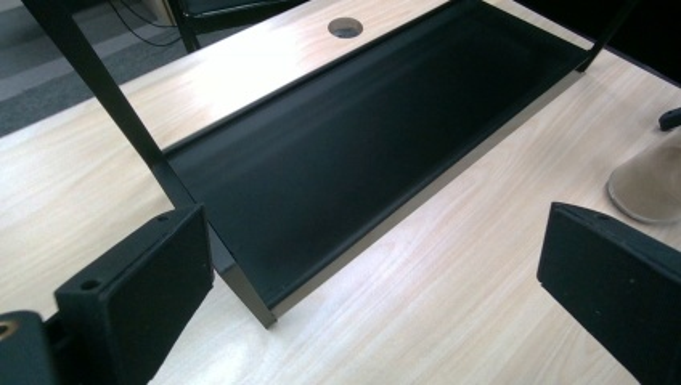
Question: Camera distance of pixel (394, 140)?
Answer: 35.8 cm.

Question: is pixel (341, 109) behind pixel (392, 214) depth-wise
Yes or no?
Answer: Yes.

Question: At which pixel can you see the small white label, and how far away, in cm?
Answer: No small white label visible.

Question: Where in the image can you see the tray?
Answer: (362, 145)

